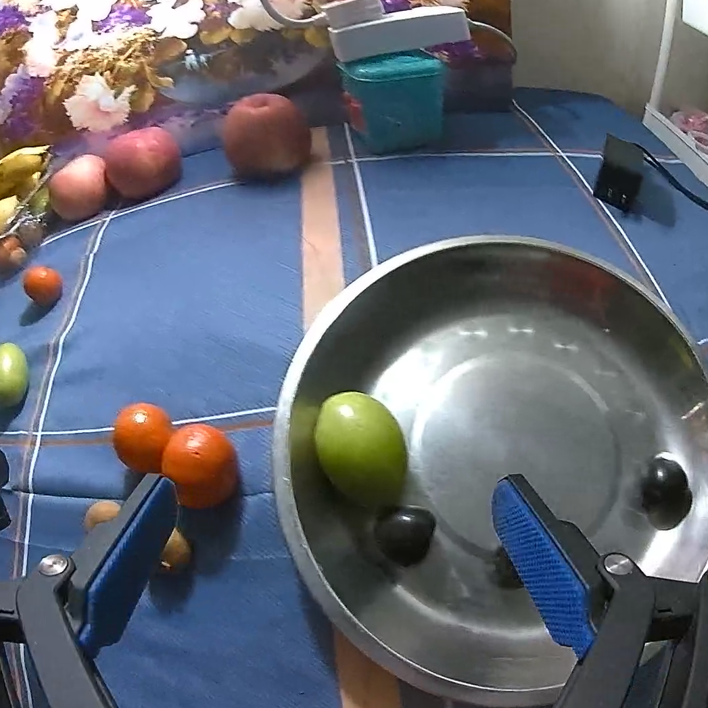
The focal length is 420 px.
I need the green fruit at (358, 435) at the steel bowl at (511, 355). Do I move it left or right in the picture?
right
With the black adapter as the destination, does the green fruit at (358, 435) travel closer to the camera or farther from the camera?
farther
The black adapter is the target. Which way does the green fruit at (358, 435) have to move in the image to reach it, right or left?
right
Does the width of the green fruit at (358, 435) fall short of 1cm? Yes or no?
No
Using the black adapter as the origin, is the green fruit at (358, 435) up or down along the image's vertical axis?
down
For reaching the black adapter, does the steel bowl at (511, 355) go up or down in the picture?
up
